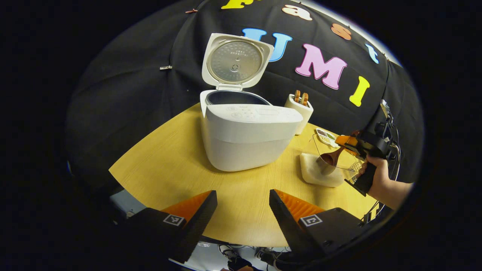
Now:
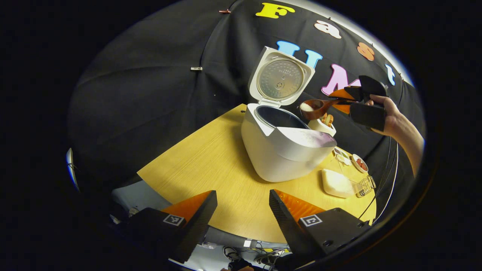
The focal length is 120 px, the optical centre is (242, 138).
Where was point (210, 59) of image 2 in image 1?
[179, 57]
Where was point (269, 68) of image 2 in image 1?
[218, 52]
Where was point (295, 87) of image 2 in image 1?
[255, 67]
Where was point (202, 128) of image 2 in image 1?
[166, 124]
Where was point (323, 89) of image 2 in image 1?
[297, 69]
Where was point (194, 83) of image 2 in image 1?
[165, 82]
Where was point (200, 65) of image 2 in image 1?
[169, 64]
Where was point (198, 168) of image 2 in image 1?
[156, 162]
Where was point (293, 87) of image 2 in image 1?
[252, 67]
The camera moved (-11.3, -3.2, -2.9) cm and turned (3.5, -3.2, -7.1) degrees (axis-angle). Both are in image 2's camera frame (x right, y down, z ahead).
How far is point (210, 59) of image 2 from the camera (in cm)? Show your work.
In image 1: (179, 57)
Lens distortion: too large to triangulate
Depth ≈ 67.1 cm
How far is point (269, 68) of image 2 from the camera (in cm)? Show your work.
In image 1: (218, 52)
Lens distortion: too large to triangulate
Depth ≈ 34.8 cm
